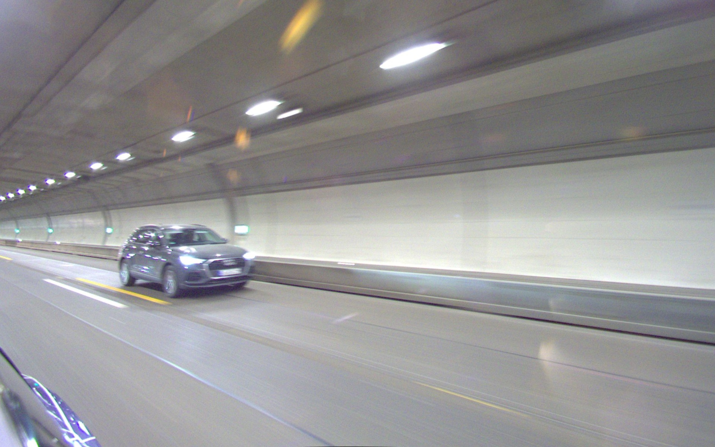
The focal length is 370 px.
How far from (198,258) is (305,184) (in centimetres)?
699

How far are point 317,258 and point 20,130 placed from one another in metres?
12.5

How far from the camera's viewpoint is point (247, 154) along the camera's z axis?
16710 mm

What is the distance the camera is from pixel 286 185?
16.5 meters

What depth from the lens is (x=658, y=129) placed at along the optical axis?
8.27 m

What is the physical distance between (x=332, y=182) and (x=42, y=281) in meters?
9.72

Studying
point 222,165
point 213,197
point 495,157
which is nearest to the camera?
point 495,157

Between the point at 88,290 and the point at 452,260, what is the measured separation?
992cm

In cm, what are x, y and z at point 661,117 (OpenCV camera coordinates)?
(676, -222, 812)

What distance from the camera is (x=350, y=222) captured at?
47.8ft

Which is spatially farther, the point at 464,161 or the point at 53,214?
the point at 53,214

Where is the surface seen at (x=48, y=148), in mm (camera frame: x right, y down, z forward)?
(-14371, -3401, 17585)

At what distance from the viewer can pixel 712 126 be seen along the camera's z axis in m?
7.66

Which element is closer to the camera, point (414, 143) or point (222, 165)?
point (414, 143)

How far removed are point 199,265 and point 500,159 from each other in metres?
8.67

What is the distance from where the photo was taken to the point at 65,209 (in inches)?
1550

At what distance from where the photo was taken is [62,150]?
17.9 m

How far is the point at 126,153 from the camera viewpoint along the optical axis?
17471 mm

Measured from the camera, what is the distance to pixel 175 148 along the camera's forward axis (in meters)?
16.6

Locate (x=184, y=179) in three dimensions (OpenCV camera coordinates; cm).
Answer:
(-981, -240, 2169)

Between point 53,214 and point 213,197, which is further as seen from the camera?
point 53,214

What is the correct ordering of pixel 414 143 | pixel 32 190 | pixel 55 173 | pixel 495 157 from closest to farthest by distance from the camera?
1. pixel 495 157
2. pixel 414 143
3. pixel 55 173
4. pixel 32 190

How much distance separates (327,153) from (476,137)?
5.68 meters
